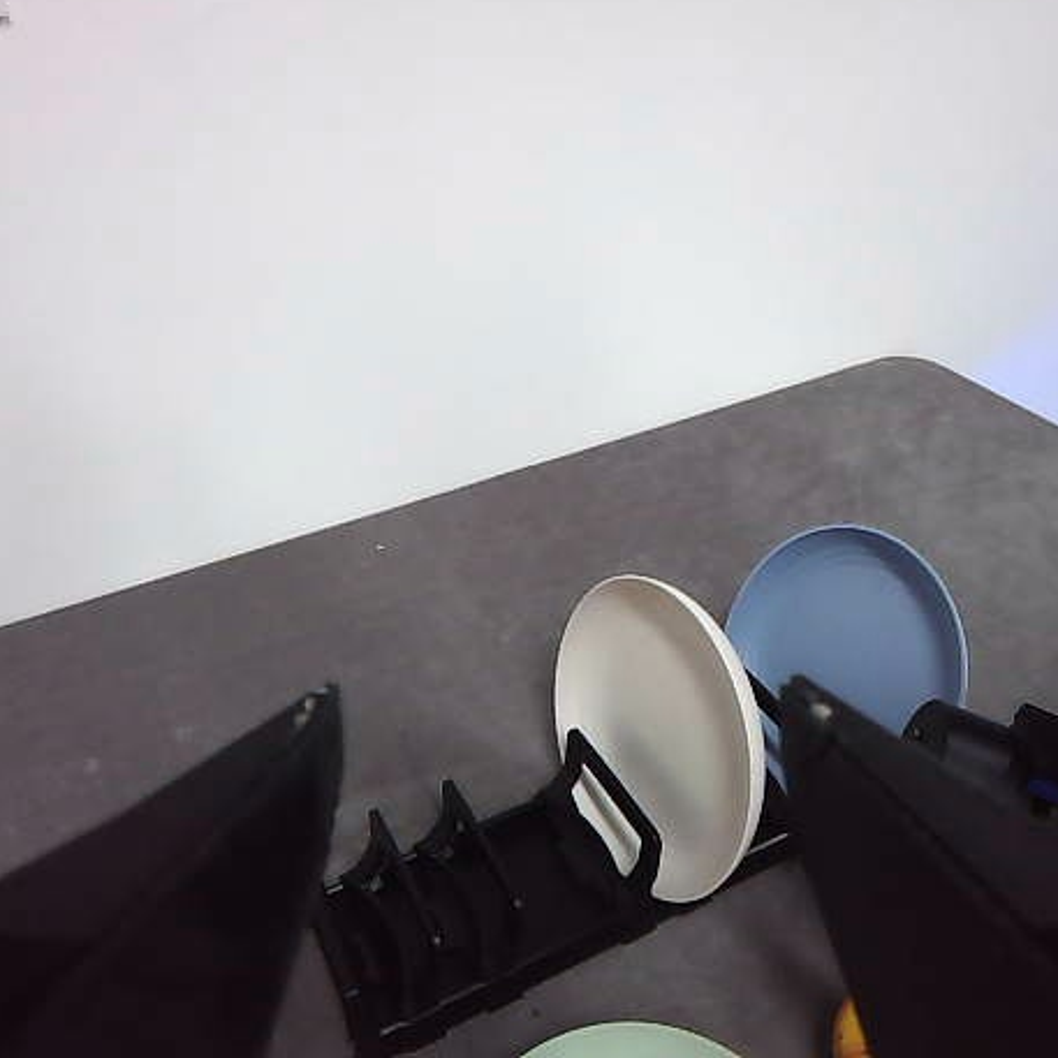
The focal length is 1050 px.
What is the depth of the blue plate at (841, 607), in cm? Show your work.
True size ≈ 16.5 cm
Opposite edges: (744, 583), (966, 659)
Apparent size = √((966 - 744)² + (659 - 583)²) = 235 px
Depth = focal length · true size / apparent size = 1050 · 16.5 / 235 = 73.7 cm
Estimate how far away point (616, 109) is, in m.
0.932
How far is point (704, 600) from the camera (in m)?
0.917
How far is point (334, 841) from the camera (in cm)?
71.6
